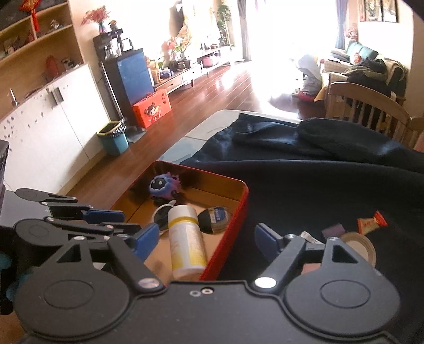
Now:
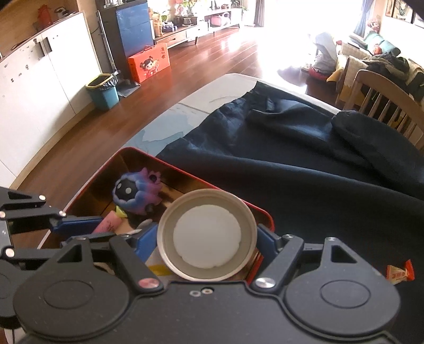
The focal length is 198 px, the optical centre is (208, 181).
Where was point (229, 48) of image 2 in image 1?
[224, 87]
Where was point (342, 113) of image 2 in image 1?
[303, 122]
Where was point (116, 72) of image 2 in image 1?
[123, 119]
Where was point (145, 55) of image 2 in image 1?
[148, 102]
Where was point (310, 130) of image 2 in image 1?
[281, 139]
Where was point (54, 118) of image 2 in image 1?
[70, 163]
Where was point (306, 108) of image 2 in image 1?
[276, 125]
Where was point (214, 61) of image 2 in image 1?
[212, 101]
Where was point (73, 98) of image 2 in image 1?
[86, 145]
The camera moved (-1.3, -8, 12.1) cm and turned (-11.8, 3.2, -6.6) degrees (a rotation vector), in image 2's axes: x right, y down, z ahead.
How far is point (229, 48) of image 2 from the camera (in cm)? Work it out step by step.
Match in image 1: (224, 87)
Lens distortion: too large to triangulate
Estimated depth: about 241.0 cm
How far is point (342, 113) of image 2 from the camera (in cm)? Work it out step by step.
Match in image 1: (303, 122)
Lens distortion: too large to triangulate
Estimated depth: about 27.9 cm
